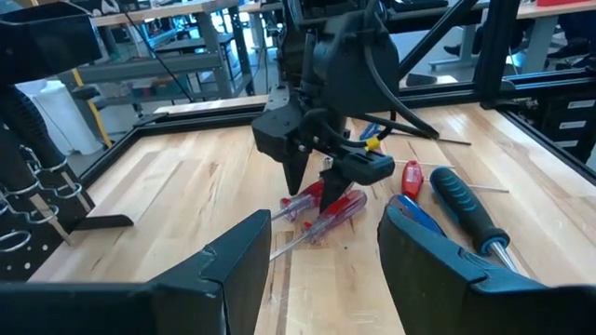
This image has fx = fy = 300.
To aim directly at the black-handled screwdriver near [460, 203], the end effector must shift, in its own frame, down.
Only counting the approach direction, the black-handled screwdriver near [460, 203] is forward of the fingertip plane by 7.6 in.
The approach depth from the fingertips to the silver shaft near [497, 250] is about 5.6 in.
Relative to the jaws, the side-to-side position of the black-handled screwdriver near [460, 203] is 6.3 in right.
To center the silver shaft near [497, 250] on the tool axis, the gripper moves 6.8 in right and 4.4 in down.
